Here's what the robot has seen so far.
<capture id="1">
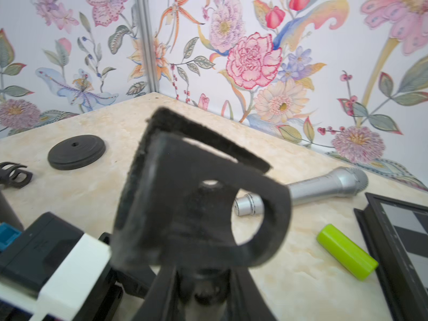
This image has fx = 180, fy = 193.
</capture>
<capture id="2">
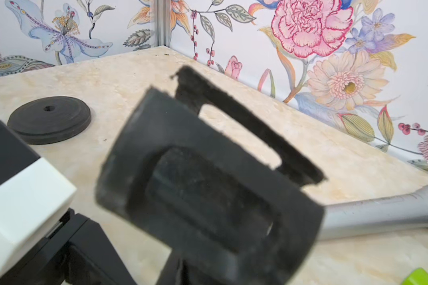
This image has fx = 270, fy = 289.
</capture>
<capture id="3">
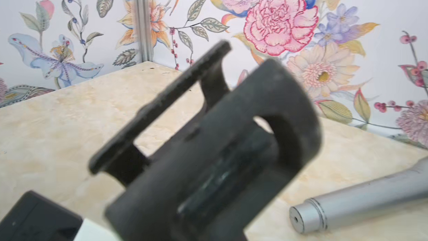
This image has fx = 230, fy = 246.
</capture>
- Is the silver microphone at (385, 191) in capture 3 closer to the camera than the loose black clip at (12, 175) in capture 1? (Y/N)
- Y
